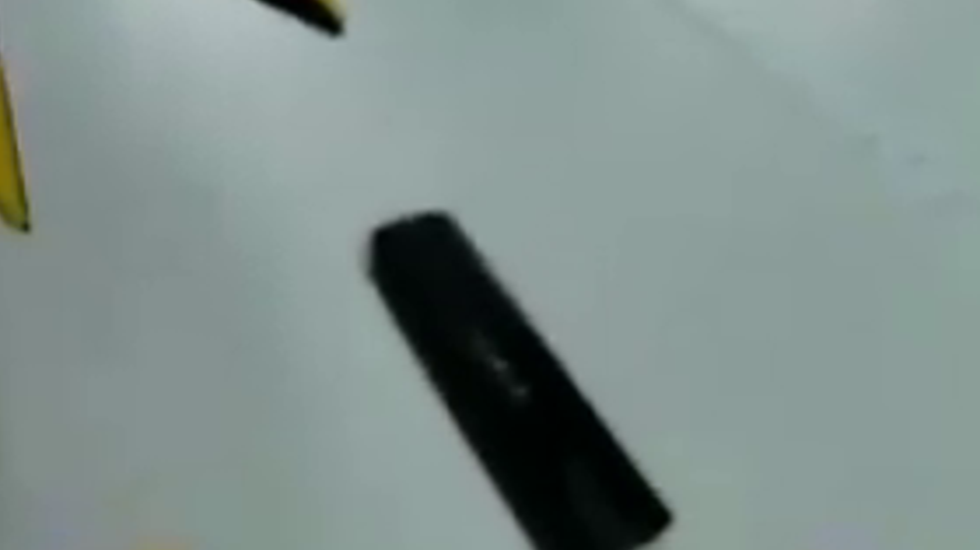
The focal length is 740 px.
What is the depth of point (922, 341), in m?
0.29
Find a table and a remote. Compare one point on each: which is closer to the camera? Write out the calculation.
Table: pixel (925, 187), depth ≈ 38.0 cm
Remote: pixel (519, 390), depth ≈ 23.6 cm
Comparison: 23.6 < 38.0
Closer: remote
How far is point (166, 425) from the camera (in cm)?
22.0
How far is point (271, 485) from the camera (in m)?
0.21
